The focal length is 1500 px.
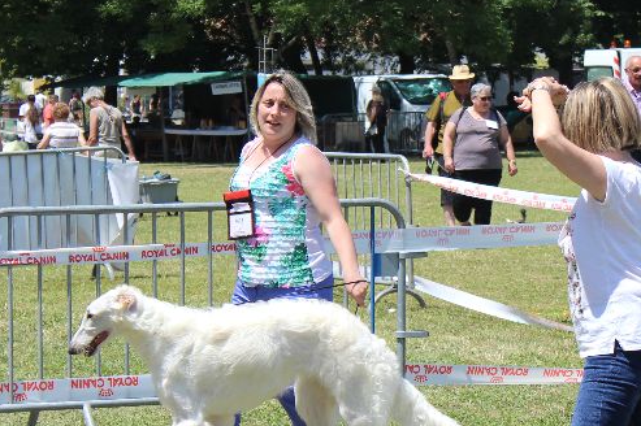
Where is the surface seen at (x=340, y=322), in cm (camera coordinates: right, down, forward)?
(8, 44, 603)

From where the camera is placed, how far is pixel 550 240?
810cm

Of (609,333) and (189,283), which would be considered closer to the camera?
(609,333)

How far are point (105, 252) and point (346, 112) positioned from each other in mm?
33315

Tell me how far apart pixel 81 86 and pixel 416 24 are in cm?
1041

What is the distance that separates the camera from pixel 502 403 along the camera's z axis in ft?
28.0

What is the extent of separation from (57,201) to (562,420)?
28.3 feet

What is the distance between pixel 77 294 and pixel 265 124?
26.3 feet

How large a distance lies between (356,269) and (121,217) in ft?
29.0

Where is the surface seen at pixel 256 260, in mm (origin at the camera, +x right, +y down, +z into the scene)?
(-272, 203, 6428)

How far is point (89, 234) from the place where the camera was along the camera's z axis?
1540 centimetres

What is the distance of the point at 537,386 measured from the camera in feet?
29.7

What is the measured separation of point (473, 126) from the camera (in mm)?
13584

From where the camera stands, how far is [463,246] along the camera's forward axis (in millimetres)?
8749

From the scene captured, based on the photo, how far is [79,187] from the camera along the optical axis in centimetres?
1572

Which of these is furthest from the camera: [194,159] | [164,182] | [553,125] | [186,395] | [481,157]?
[194,159]

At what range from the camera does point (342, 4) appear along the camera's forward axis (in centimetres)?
3941

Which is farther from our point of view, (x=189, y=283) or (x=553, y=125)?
(x=189, y=283)

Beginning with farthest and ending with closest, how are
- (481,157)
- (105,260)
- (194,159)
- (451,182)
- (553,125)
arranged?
(194,159) > (481,157) > (451,182) > (105,260) > (553,125)

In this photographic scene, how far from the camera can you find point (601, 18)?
5313 centimetres

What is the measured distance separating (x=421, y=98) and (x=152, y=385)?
32907 millimetres

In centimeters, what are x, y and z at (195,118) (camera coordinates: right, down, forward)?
(-343, -259, 4158)

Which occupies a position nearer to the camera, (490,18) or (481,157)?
(481,157)
